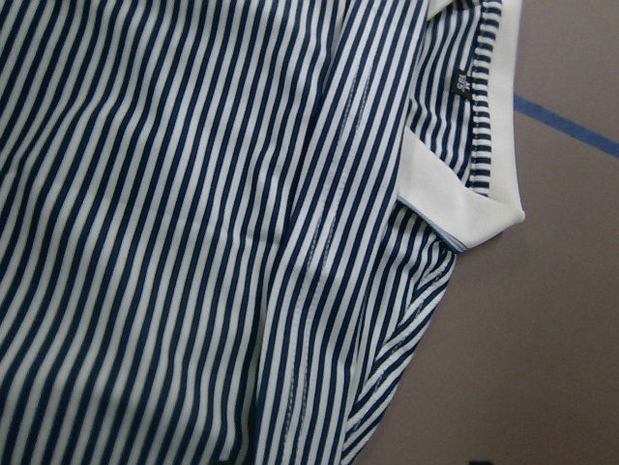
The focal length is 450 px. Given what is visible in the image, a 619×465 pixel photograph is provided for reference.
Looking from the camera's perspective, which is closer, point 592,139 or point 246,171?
point 246,171

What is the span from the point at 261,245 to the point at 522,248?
0.149m

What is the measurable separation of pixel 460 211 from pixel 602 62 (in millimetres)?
164

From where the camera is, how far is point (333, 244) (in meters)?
0.204

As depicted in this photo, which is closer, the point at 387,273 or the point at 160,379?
the point at 160,379

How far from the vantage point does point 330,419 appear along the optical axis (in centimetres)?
19.1

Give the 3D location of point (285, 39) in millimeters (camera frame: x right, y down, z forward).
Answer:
(-12, -95, 221)

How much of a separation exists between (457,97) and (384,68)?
0.052 metres

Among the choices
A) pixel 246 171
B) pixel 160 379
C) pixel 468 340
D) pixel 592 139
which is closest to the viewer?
pixel 160 379

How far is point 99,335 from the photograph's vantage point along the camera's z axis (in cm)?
17.6

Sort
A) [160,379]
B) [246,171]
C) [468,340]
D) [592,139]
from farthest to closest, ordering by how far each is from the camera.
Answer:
[592,139] → [468,340] → [246,171] → [160,379]

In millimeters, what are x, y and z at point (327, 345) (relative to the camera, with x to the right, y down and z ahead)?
(7, 51, 198)

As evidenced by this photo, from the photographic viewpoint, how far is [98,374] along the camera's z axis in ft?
0.565

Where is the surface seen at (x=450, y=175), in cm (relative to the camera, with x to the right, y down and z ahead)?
(7.4, -2.9, 23.6)

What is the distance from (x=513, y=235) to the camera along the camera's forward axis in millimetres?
250

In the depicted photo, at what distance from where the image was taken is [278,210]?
206 mm

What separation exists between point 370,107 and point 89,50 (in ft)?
0.425

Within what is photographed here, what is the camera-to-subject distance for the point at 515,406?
23.0cm

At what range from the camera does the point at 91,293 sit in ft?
0.582

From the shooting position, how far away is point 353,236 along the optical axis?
8.11 inches

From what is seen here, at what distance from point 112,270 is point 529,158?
0.232 m

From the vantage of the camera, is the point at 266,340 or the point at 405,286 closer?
the point at 266,340

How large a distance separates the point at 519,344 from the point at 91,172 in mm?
226
